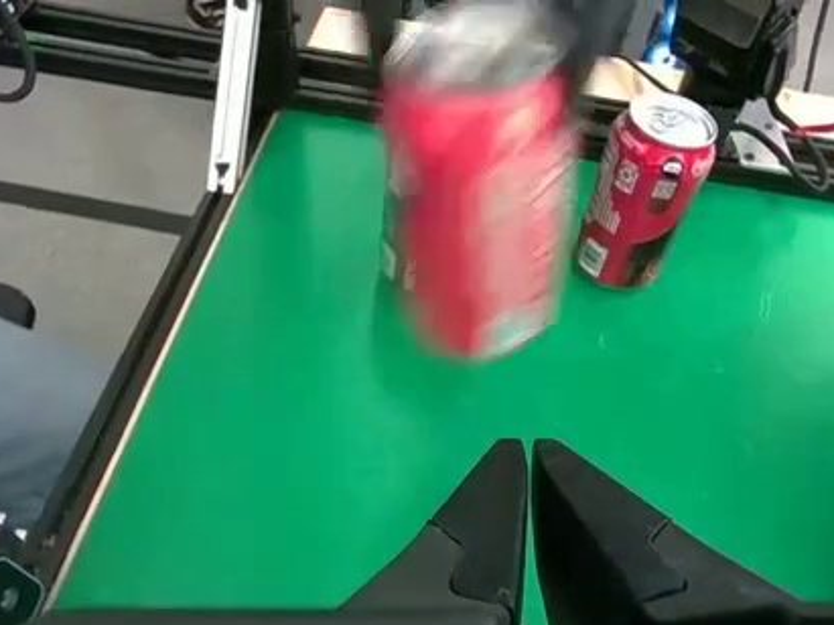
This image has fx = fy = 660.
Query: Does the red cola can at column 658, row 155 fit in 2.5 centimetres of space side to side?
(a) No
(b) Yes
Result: a
